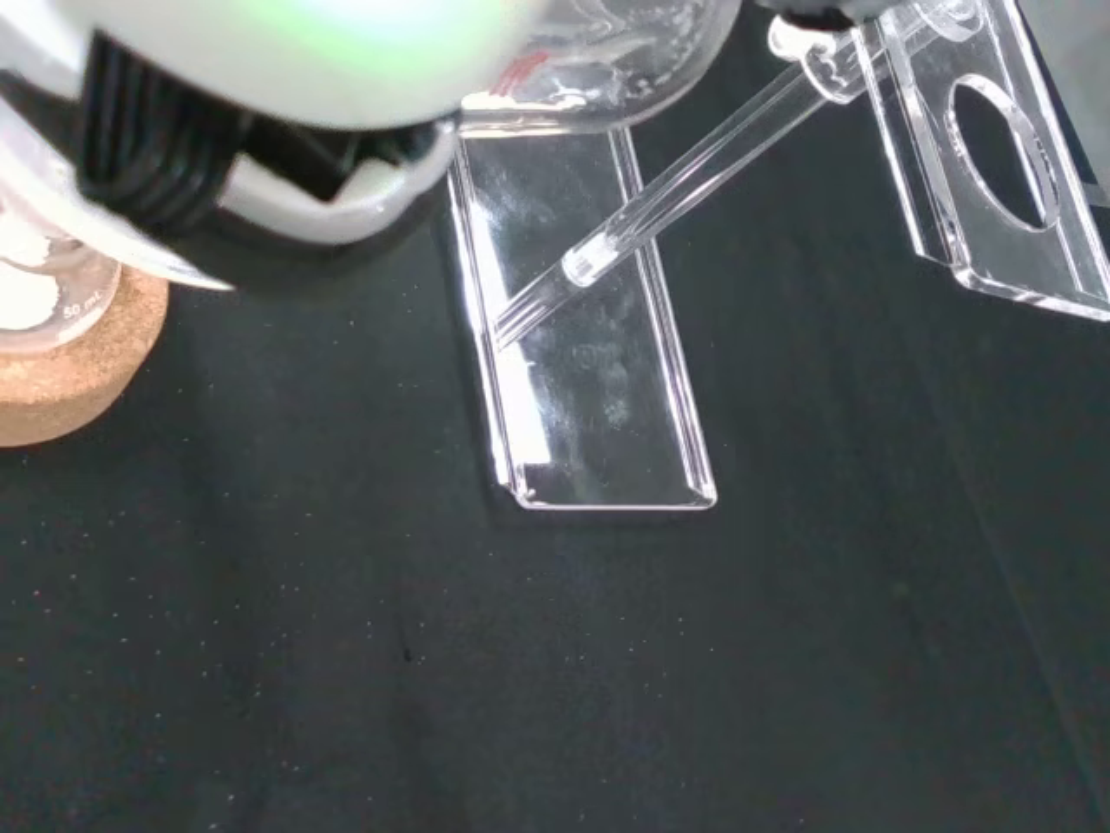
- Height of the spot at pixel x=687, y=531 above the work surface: 0in
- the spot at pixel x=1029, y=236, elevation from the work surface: 7in
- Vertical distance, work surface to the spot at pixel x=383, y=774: 0in
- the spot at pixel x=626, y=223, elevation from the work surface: 2in
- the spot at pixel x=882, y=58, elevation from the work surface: 7in
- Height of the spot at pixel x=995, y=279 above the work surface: 7in
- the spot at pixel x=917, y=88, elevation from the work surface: 7in
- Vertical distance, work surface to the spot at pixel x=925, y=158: 7in
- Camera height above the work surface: 11in
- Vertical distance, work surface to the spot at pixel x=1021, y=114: 7in
